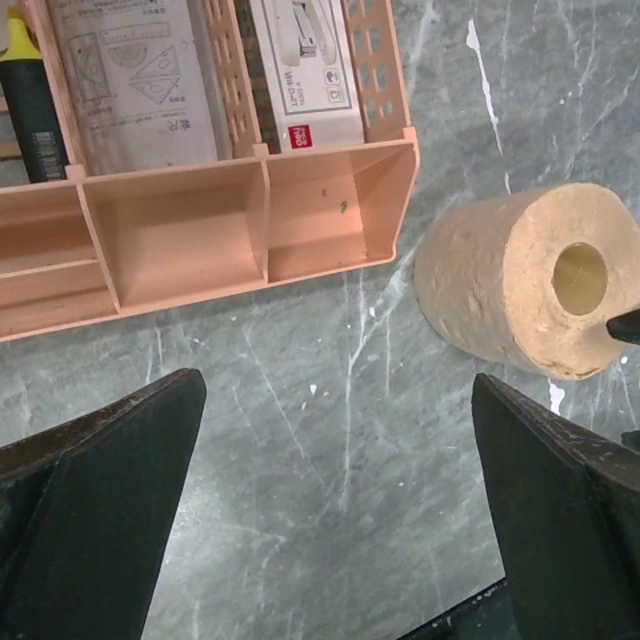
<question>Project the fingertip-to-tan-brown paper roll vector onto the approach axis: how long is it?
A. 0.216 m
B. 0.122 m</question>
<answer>B. 0.122 m</answer>
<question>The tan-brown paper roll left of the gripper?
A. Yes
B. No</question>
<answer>B. No</answer>
